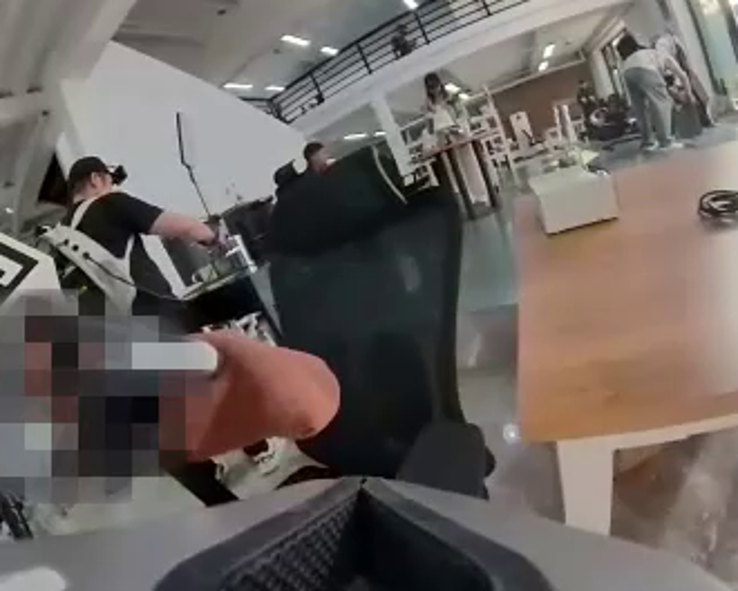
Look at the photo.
Question: which one is more distant the point at (332, 357) or the point at (434, 386)
Answer: point at (332, 357)

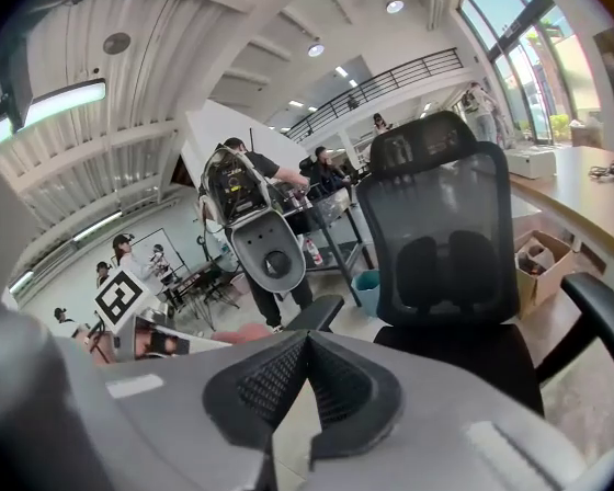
Question: which one is more distant the point at (462, 271) or the point at (371, 196)
Answer: point at (371, 196)

